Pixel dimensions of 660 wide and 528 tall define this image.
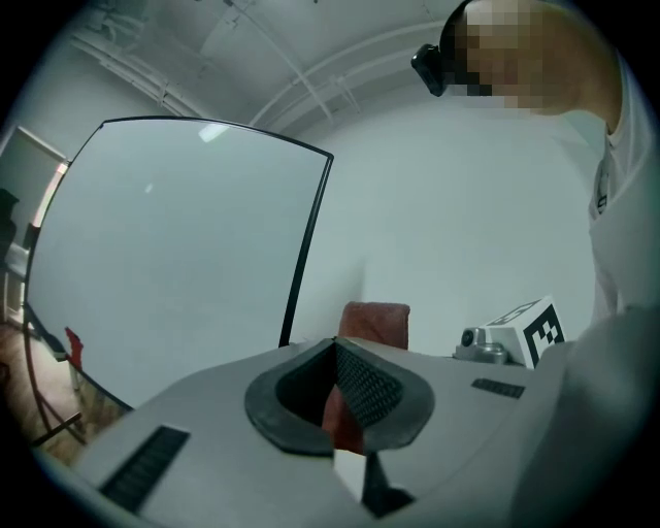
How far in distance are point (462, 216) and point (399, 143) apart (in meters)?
0.664

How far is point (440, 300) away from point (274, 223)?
60.4 centimetres

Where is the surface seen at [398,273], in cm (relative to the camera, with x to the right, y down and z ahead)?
(27.5, 4.7, 61.1)

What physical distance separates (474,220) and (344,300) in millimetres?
668

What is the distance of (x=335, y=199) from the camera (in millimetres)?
959

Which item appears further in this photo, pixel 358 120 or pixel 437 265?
pixel 358 120

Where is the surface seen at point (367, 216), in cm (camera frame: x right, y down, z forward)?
(18.8, -24.5, 78.7)

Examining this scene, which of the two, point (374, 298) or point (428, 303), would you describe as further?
point (374, 298)

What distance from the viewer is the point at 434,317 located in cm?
48.5

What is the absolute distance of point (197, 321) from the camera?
27.5 centimetres

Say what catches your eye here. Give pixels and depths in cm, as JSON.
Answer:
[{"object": "cloth", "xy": [372, 320], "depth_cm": 13.7}]

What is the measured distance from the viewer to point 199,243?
12.13 inches

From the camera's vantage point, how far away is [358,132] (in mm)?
1097

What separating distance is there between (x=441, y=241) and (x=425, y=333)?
36.4cm

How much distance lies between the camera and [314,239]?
94.8 cm

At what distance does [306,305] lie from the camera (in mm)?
816

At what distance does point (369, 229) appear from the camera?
755 mm
